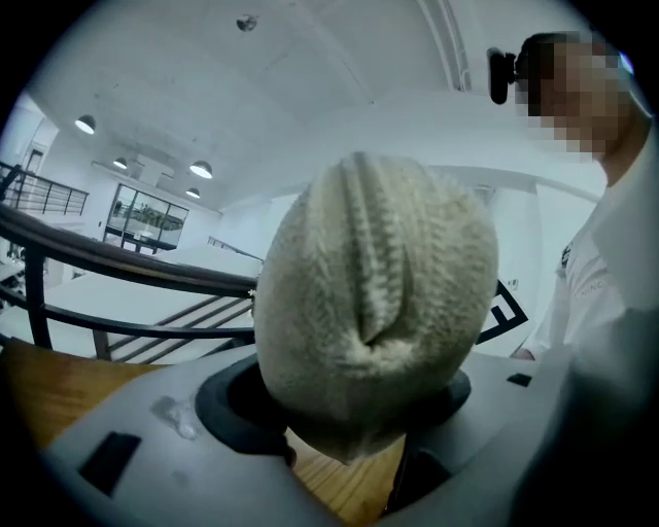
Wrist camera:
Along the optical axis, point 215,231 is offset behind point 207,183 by 115cm.
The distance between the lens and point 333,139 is 177cm.
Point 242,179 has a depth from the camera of 360cm.
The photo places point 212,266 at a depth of 151cm.
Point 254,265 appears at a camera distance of 197cm.
